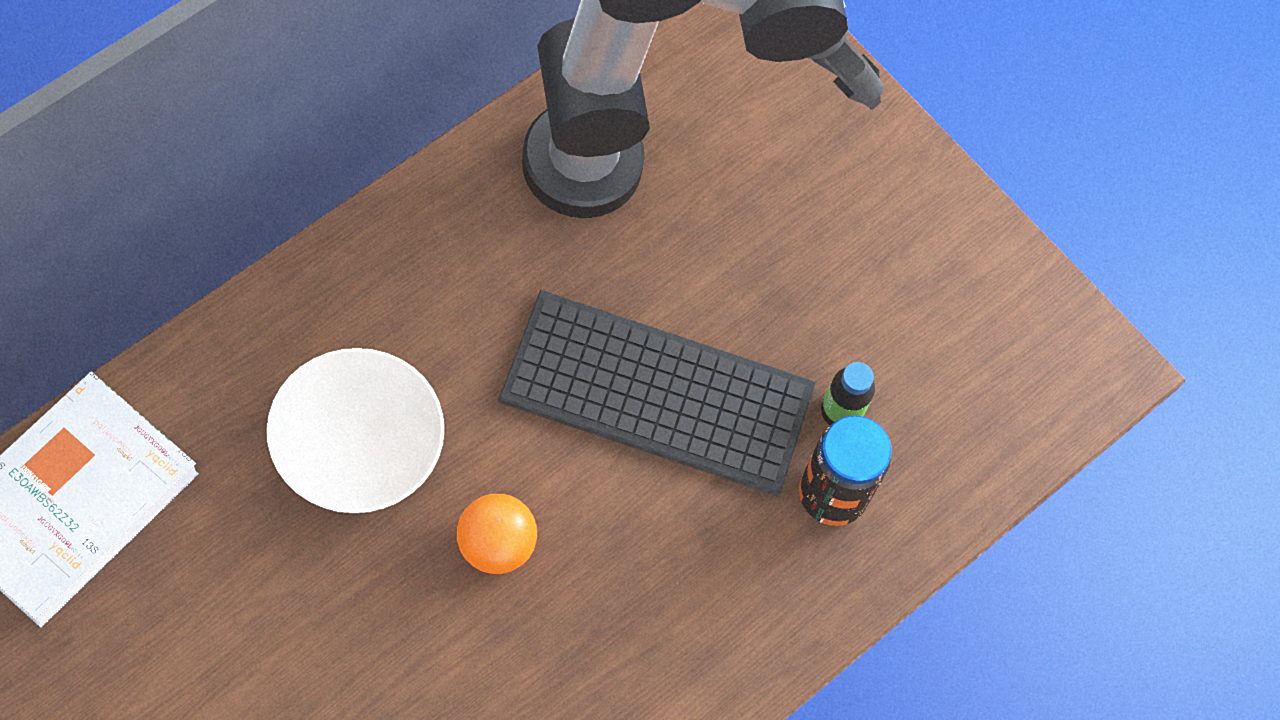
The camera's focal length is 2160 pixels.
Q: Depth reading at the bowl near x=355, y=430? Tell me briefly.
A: 7.1 ft, roughly.
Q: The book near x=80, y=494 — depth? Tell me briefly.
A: Close to 6.9 ft.
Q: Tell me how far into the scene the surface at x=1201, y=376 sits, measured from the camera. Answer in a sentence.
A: The camera is 10.7 ft from the surface at x=1201, y=376.
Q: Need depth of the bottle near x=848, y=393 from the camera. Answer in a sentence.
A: The bottle near x=848, y=393 sits about 7.1 ft away.
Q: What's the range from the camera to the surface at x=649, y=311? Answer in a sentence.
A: I'd say 7.4 ft.
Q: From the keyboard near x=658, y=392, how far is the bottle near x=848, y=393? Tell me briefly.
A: About 0.6 ft, straight-line.
